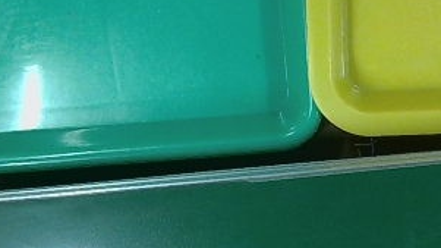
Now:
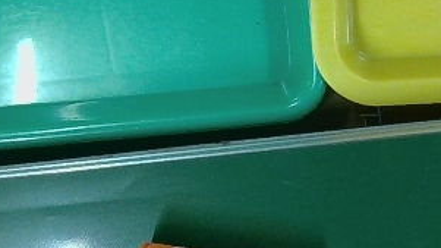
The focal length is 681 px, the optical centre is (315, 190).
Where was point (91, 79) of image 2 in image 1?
[97, 107]
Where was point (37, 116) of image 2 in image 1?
[43, 141]
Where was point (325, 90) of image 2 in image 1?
[321, 120]
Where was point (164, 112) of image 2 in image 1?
[167, 139]
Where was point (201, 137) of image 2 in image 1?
[202, 163]
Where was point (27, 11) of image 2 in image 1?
[38, 41]
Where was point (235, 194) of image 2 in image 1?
[233, 219]
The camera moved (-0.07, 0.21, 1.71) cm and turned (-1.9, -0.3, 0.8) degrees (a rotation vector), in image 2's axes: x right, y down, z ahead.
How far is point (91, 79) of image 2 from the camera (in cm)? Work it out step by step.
In image 1: (97, 107)
Lens distortion: small
Corrected for the turn = (97, 107) rotated by (1.9, 0.3, -0.8) degrees = (99, 87)
Shift in x = 99 − 91 = 8 px, too small to triangulate
Estimated depth ≈ 40.3 cm
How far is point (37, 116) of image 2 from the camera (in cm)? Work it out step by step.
In image 1: (43, 141)
Lens distortion: small
Corrected for the turn = (43, 141) rotated by (1.9, 0.3, -0.8) degrees = (46, 122)
Shift in x = 46 − 37 = 9 px, too small to triangulate
Estimated depth ≈ 39.9 cm
